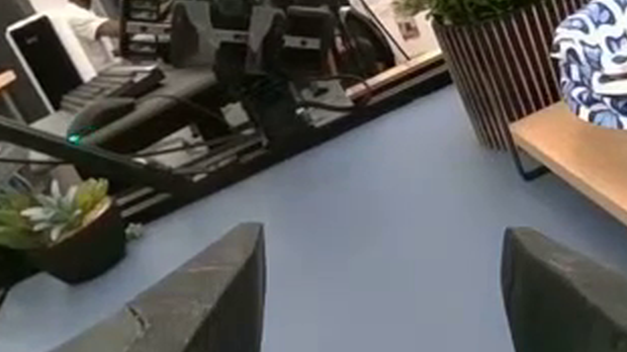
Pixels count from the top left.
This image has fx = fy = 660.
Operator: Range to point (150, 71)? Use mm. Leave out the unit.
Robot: 1189
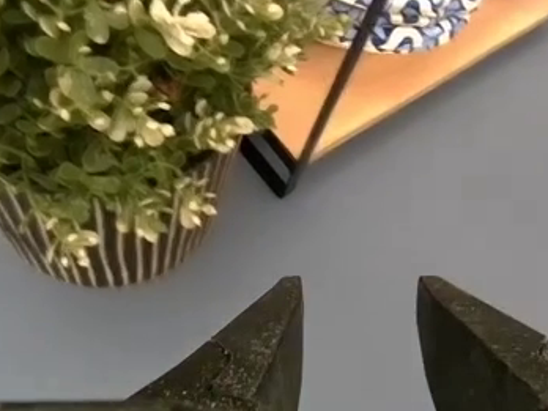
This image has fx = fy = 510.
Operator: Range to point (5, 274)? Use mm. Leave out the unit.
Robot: 295
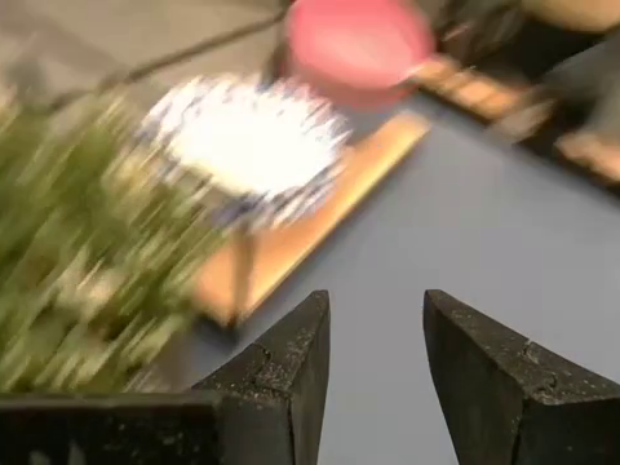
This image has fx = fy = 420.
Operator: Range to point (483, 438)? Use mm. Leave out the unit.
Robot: 70
